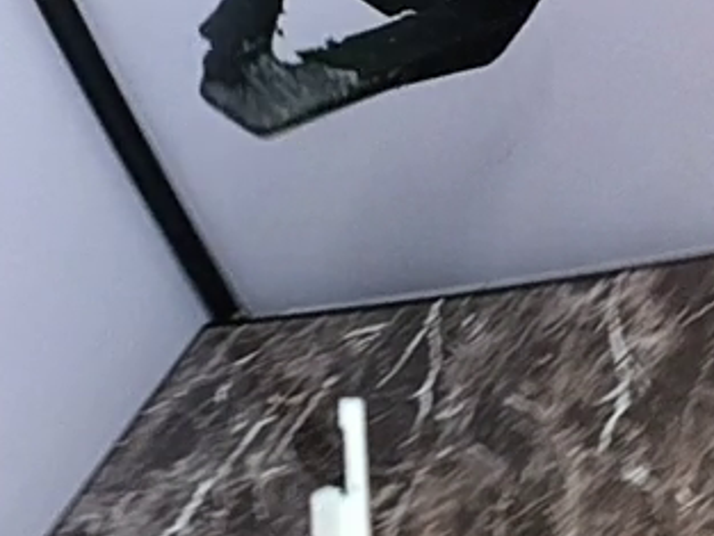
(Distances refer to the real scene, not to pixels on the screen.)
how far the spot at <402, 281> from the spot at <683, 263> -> 33.3 centimetres
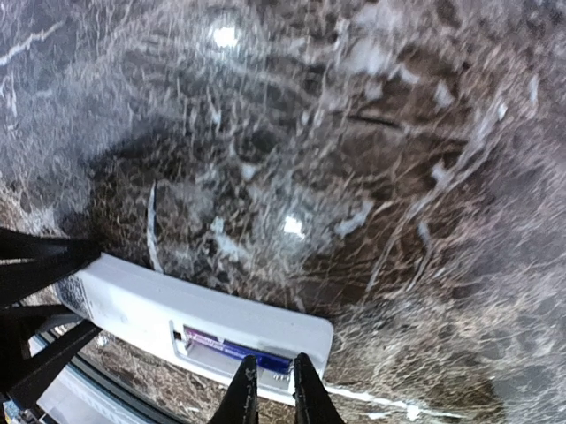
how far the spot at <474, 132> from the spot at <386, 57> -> 3.3 centimetres
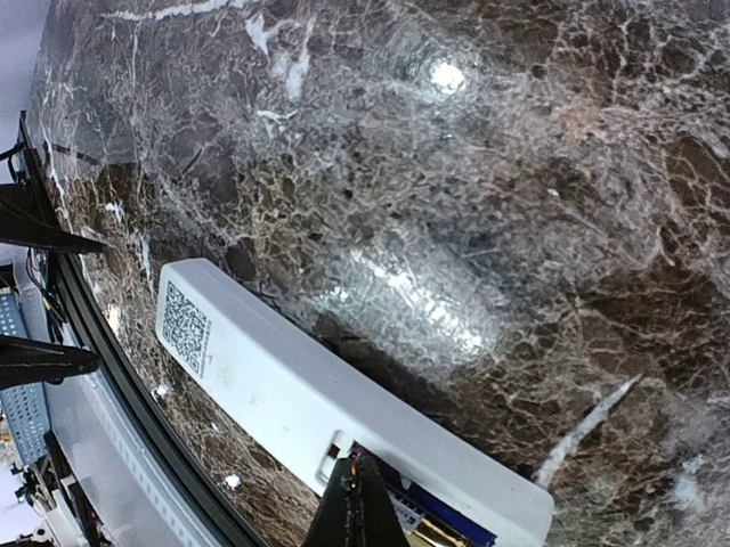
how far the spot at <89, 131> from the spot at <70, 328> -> 18.5 centimetres
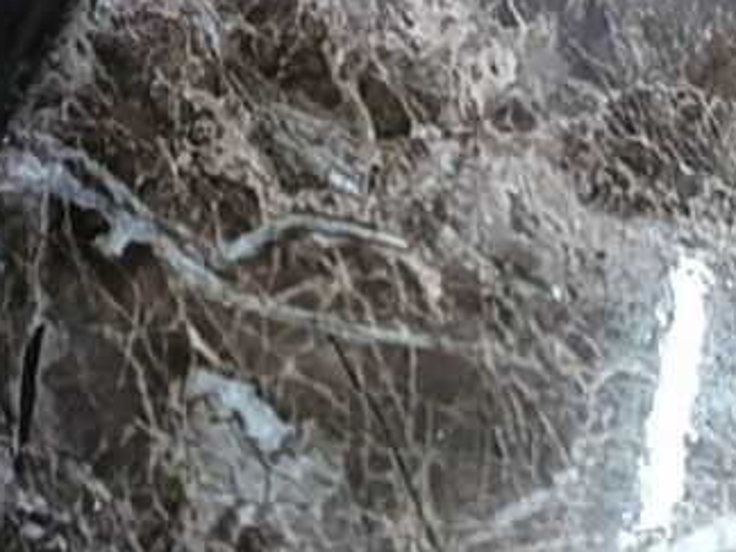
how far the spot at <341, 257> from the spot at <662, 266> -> 4.8 centimetres
